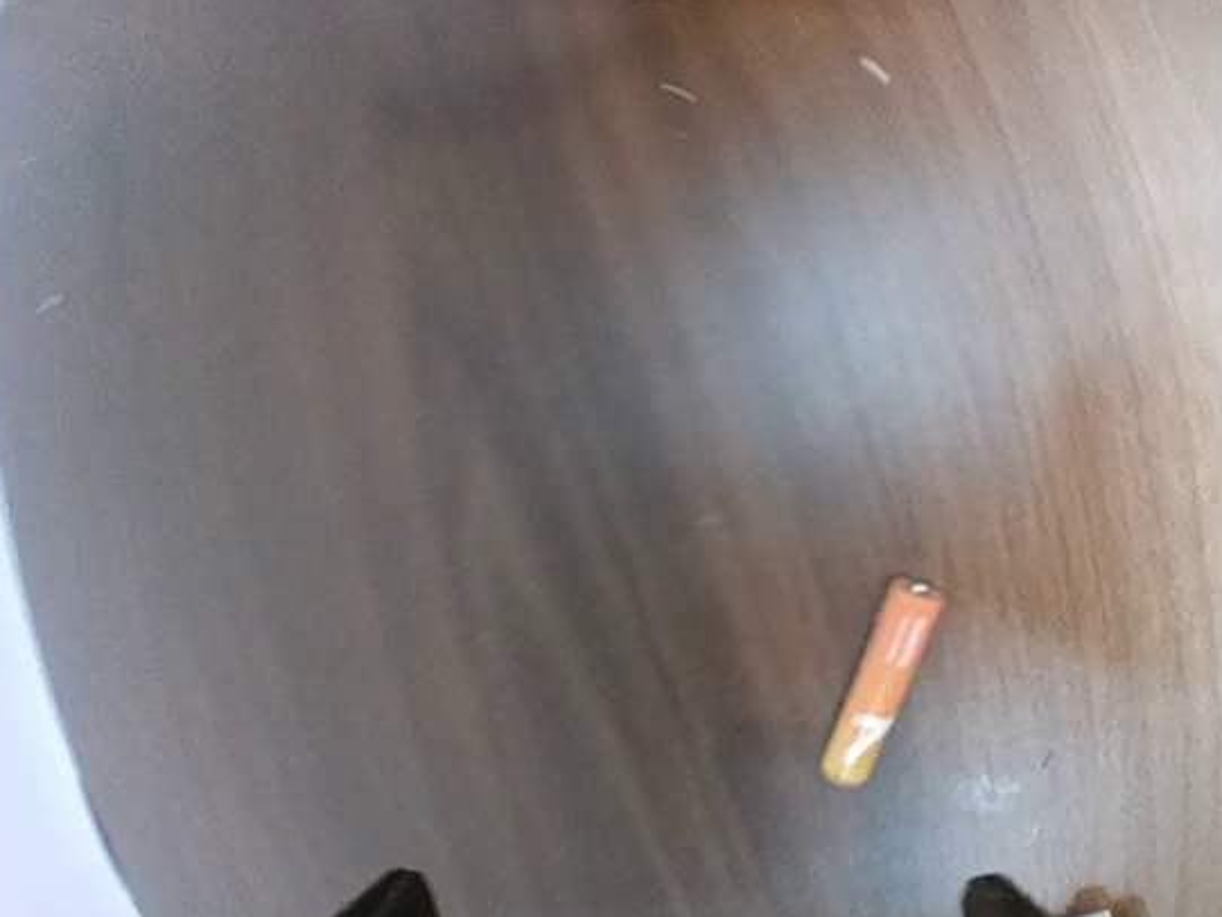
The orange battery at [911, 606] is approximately 1.1 centimeters in width.
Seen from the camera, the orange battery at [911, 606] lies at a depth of 13.7 centimeters.
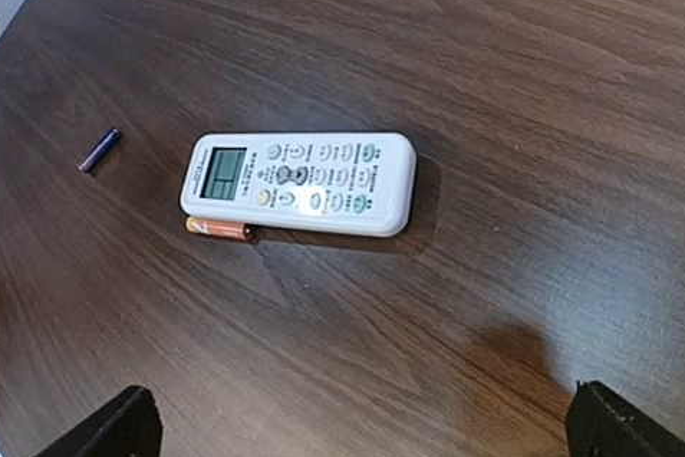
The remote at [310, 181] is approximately 4.8 centimeters in width.
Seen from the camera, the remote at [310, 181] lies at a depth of 23.6 centimeters.
